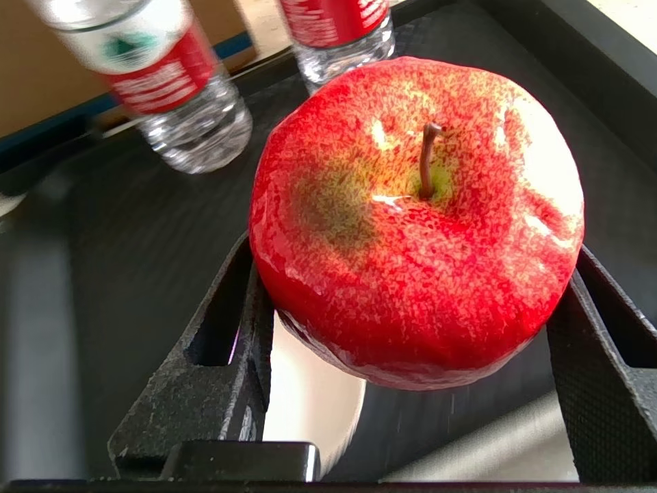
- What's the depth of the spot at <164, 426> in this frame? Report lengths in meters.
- around 0.071 meters
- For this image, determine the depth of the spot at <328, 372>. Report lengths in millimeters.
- around 238 millimeters
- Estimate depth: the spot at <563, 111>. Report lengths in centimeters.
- around 27.7 centimeters
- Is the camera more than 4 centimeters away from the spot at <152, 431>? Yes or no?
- yes
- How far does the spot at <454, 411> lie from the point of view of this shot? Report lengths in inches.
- around 8.3 inches
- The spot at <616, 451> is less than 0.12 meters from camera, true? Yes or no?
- yes
